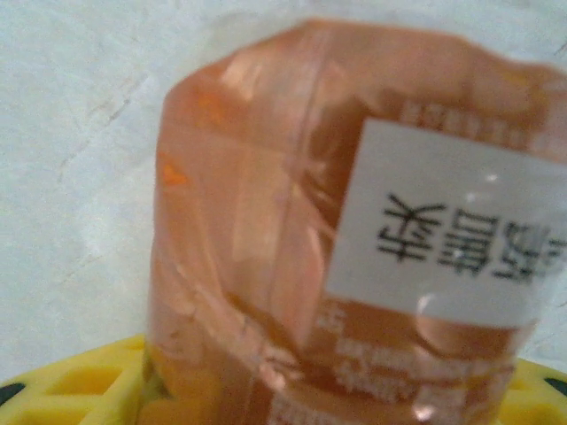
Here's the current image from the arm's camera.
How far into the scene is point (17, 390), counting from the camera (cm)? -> 6.0 cm.
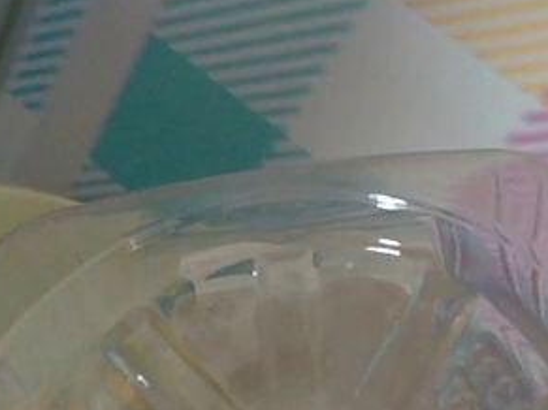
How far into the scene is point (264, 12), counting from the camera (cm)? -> 35.1 cm.
